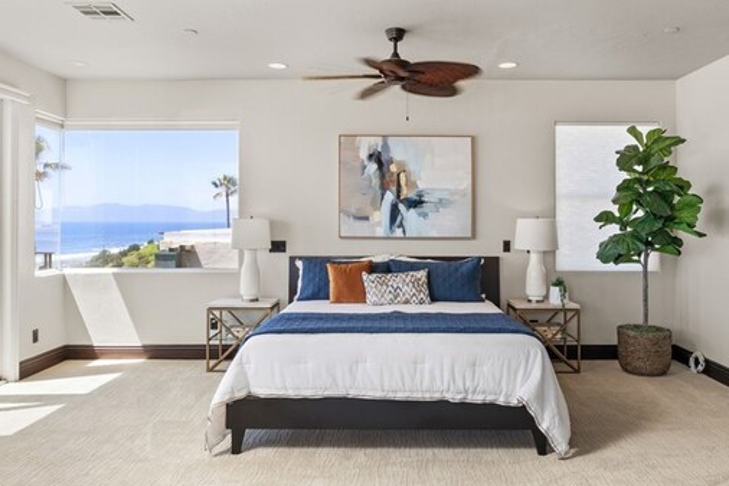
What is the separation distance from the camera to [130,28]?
3867mm

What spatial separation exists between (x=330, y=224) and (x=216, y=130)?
1493 millimetres

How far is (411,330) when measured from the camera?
331cm

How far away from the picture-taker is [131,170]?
5507 mm

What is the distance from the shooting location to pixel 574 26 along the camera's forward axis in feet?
12.0

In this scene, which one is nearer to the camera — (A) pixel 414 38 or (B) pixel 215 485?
(B) pixel 215 485

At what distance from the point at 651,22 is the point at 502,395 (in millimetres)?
2673

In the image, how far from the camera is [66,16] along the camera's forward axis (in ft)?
12.1

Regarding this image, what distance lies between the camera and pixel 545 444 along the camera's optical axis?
10.0 feet

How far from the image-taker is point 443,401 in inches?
122

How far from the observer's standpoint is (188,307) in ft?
17.7

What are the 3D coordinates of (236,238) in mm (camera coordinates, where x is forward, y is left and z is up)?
(4909, 1128, 42)

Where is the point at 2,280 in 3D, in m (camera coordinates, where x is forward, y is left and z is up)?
(4.65, 2.96, -0.30)

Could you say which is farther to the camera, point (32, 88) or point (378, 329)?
point (32, 88)

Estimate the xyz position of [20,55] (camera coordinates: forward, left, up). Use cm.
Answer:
(458, 282, 154)

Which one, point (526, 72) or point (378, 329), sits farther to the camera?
point (526, 72)

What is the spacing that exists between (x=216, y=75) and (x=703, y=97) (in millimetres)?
4412

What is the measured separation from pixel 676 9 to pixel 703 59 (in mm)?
1353

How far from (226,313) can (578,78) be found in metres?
4.02

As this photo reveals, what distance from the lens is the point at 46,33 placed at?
4033mm

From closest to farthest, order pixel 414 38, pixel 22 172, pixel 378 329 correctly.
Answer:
pixel 378 329 < pixel 414 38 < pixel 22 172

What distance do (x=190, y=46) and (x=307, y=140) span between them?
4.57 ft

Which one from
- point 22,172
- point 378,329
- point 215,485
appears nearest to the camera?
point 215,485
